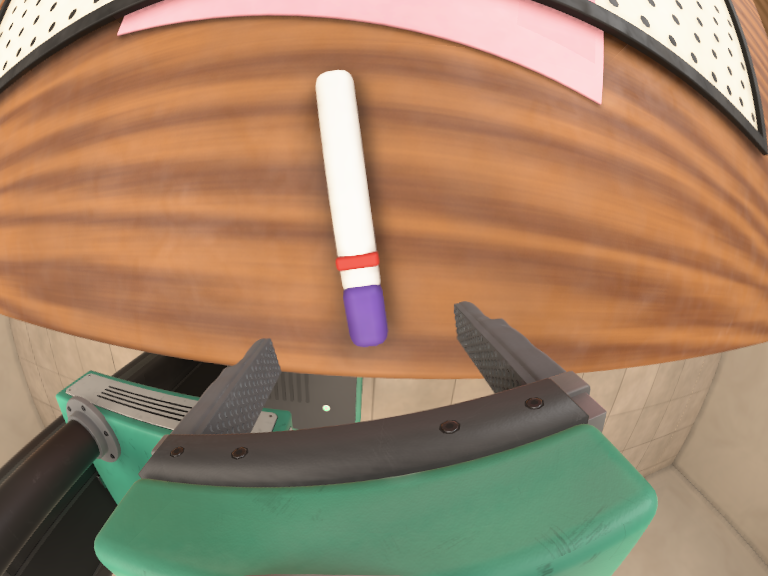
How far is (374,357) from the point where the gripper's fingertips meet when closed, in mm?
74

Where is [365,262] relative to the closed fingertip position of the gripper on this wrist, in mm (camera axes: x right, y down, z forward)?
(-1, -48, 28)

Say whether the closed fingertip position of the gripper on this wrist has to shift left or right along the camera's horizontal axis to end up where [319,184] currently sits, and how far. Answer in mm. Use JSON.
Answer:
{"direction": "left", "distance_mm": 36}

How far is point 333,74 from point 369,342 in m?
0.195

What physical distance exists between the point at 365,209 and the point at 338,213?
0.061 feet

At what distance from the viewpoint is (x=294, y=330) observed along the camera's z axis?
0.798 ft

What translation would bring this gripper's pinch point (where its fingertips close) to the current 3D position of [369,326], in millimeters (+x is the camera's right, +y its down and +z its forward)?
(2, -4, 37)

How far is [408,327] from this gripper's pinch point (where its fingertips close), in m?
0.071

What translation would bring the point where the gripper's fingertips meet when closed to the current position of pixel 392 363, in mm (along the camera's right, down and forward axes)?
(19, 31, 71)

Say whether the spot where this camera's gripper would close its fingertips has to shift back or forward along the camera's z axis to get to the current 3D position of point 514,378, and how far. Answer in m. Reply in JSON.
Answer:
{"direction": "back", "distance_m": 0.083}

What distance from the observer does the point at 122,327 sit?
23.6cm

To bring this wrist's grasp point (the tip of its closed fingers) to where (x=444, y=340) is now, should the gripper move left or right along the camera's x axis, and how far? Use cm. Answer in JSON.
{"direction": "right", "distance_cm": 6.1}

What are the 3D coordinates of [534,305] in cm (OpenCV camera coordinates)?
(13.0, 1.5, 24.8)

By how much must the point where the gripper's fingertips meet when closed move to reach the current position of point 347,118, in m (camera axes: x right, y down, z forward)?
(-0.013, -0.146, 0.007)

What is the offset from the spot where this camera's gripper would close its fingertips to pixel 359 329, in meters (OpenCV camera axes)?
(-0.006, -0.002, 0.037)

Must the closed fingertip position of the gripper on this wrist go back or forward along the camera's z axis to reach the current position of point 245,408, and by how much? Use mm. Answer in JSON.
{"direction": "back", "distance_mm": 57}

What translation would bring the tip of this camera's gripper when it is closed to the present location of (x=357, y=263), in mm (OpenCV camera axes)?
(-6, -48, 28)

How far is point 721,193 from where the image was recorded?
0.752ft

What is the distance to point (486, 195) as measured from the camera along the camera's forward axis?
22.5cm

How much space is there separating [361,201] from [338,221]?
2.1 centimetres
